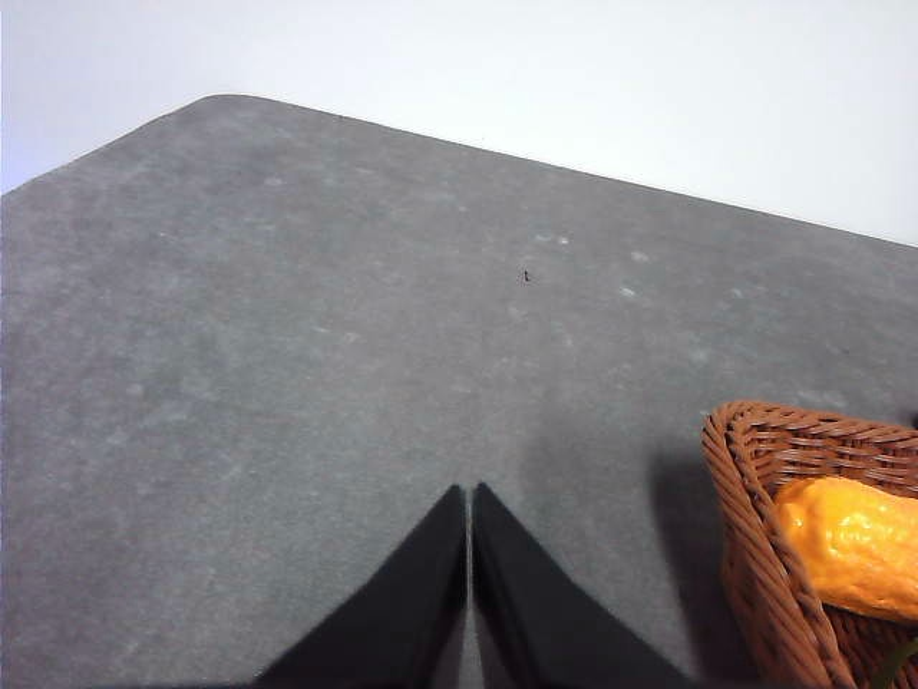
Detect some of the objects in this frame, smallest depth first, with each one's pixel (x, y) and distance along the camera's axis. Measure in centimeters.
- orange pumpkin: [857, 541]; 23.4 cm
- brown wicker basket: [750, 448]; 27.3 cm

